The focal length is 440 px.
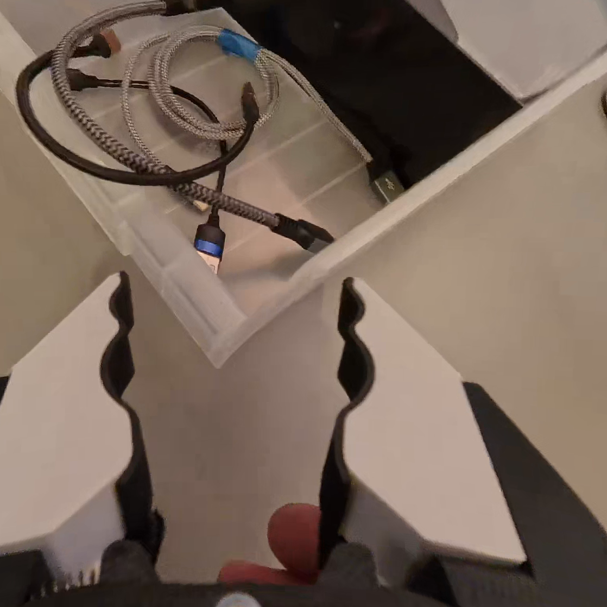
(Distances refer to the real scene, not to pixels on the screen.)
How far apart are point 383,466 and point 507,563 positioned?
2.0cm

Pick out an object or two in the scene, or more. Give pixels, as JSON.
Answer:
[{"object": "grey braided cable coil", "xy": [195, 82]}, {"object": "black cable", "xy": [58, 150]}, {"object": "blue-ringed USB plug", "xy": [208, 247]}]

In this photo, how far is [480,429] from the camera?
84 millimetres

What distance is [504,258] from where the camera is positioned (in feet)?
0.87

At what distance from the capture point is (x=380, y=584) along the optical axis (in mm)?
71

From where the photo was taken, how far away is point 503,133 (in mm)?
167

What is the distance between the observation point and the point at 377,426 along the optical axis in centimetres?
8.2

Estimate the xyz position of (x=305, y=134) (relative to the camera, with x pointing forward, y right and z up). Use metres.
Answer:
(0.260, -0.002, 0.096)

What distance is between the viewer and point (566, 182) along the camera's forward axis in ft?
0.99

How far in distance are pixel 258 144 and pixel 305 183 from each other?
0.04 meters

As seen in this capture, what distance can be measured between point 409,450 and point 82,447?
0.184ft

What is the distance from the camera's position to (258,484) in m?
0.18

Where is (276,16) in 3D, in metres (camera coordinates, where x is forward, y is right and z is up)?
(0.248, -0.018, 0.157)

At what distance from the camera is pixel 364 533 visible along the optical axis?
71mm
